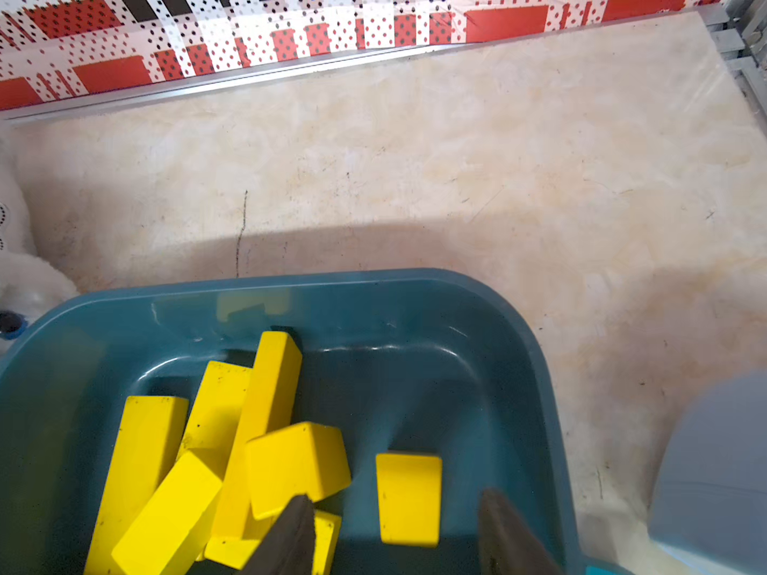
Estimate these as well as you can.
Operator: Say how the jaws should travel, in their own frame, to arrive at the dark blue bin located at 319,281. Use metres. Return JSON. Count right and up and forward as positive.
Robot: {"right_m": -0.03, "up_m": 0.03, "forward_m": 0.09}
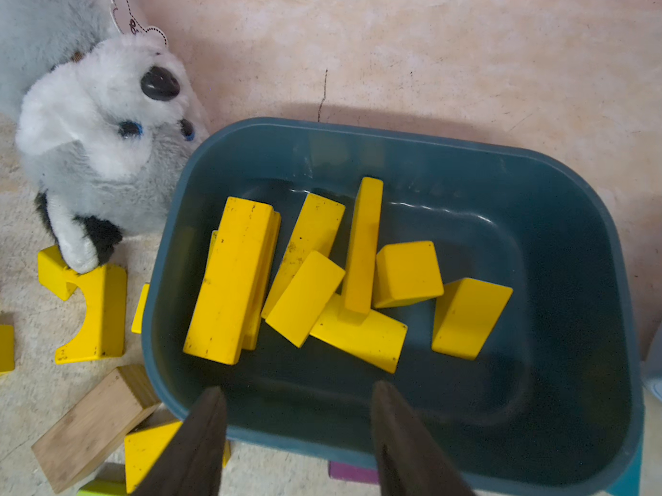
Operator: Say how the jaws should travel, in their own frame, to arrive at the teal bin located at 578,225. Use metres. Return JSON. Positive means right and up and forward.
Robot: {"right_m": 0.17, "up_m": 0.01, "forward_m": 0.11}
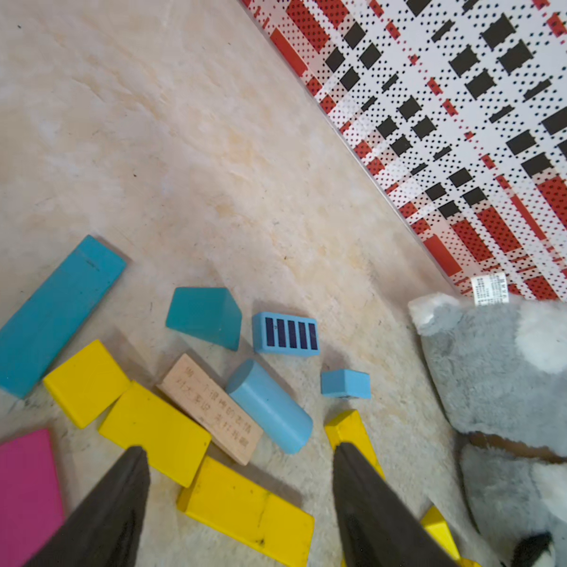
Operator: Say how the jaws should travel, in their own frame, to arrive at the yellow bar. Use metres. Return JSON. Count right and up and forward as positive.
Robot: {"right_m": 0.00, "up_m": -0.12, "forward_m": 0.05}
